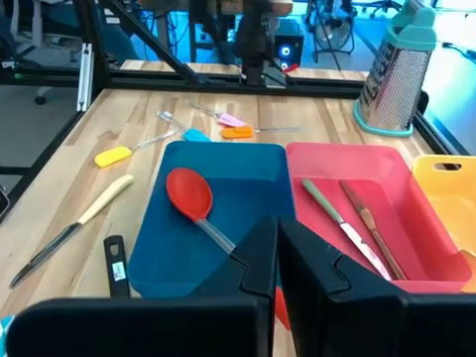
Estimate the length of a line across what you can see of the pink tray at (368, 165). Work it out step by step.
Physical size ≈ 29.1 cm
Edges: (291, 144), (471, 277)
Size in pixels = √((471 − 291)² + (277 − 144)²) = 224 px
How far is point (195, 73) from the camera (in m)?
0.767
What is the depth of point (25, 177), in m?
0.512
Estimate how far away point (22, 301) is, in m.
0.359
